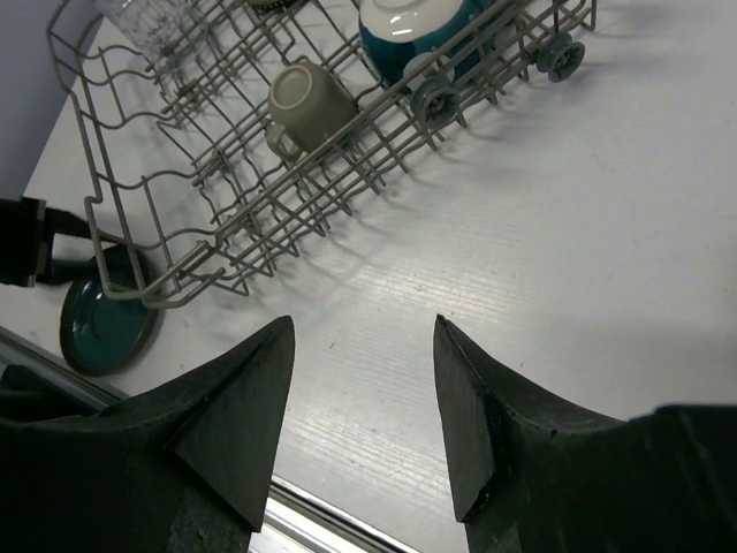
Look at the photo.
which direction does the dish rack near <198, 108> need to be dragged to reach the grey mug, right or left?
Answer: right
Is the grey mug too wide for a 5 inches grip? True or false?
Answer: False
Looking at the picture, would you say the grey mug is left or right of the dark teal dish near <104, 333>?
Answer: right
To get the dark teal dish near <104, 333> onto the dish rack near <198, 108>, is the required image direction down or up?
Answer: up
